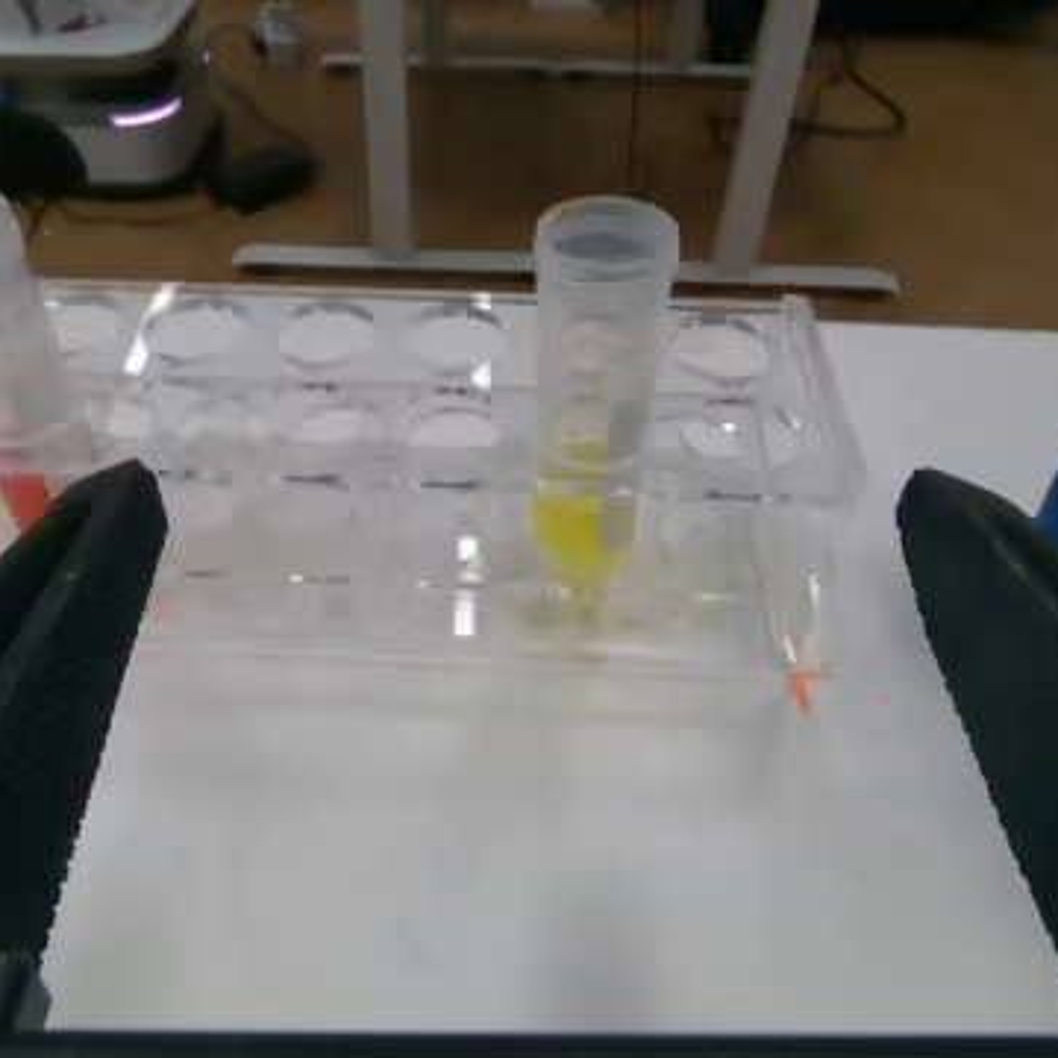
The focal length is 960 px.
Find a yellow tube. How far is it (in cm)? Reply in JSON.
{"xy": [598, 383], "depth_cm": 21.3}
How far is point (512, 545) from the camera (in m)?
0.280
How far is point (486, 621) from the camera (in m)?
0.284
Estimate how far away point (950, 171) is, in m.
2.035
